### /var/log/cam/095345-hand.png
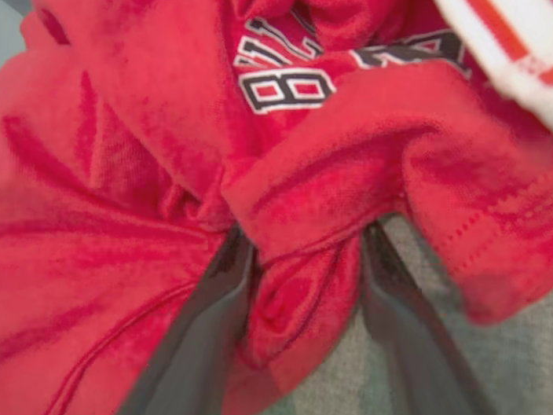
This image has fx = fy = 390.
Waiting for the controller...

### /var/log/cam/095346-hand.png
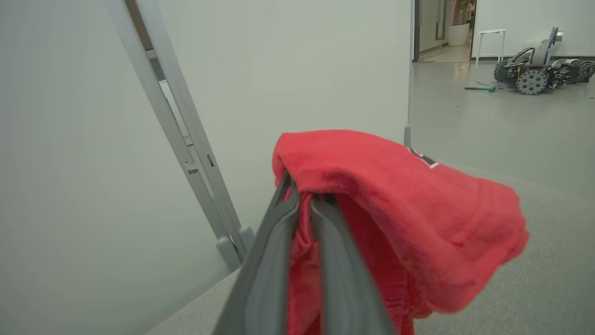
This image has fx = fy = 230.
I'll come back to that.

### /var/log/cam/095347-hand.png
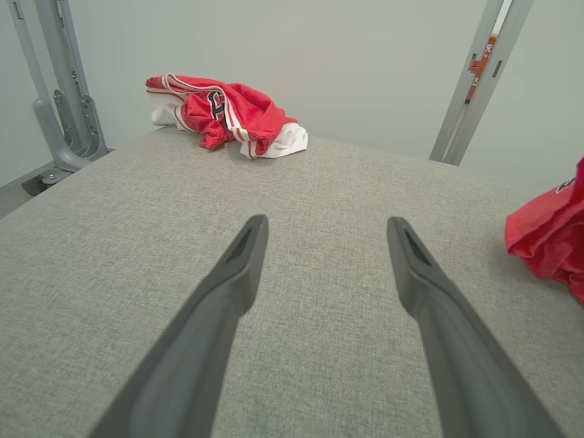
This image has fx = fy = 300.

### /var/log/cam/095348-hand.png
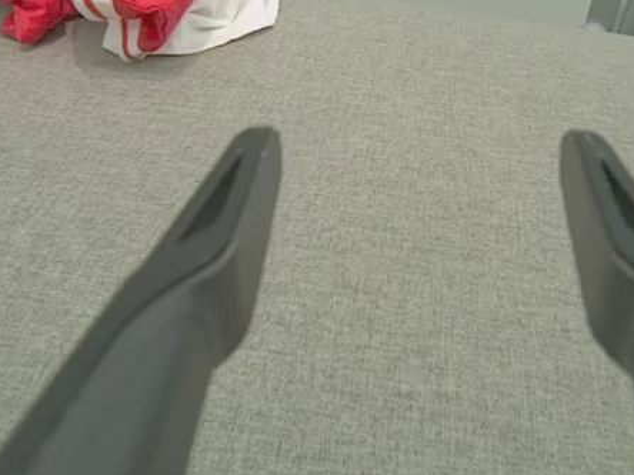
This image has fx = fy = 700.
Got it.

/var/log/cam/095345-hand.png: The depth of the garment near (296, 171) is 3.3 in.
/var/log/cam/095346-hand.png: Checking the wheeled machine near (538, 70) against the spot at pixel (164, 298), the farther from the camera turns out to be the wheeled machine near (538, 70).
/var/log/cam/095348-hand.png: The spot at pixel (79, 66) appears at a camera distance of 13.7 in.
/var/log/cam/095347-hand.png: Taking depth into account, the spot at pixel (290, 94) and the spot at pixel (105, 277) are 24.8 in apart.
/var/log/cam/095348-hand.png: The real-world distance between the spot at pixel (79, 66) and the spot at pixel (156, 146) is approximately 3.2 in.
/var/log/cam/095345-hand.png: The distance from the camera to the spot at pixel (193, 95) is 3.8 in.
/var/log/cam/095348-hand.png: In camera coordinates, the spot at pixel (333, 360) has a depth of 9.0 in.
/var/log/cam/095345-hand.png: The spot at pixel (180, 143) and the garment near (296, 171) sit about 1.4 in from each other.
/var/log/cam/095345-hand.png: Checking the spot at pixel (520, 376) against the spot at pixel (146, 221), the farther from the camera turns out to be the spot at pixel (146, 221).
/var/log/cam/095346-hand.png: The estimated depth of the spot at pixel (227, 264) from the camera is 27.5 in.
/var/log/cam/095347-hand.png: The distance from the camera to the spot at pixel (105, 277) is 8.9 in.
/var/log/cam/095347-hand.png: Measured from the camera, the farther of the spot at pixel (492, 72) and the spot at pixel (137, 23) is the spot at pixel (137, 23).
